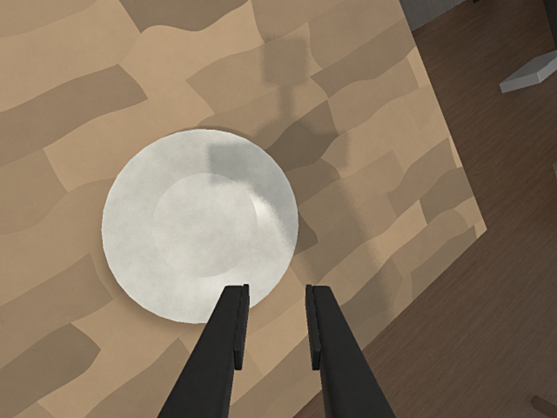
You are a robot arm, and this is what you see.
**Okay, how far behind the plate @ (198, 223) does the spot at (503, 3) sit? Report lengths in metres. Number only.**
1.526

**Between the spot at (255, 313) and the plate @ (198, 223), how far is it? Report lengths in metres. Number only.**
0.125

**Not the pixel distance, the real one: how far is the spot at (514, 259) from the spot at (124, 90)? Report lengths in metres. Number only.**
2.434

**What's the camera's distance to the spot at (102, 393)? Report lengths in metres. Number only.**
0.309

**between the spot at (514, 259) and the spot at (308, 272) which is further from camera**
spot at (514, 259)

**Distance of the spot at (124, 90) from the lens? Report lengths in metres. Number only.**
0.302

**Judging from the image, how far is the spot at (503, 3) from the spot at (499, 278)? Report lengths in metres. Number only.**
1.641

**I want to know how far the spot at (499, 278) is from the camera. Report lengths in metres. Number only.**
1.978

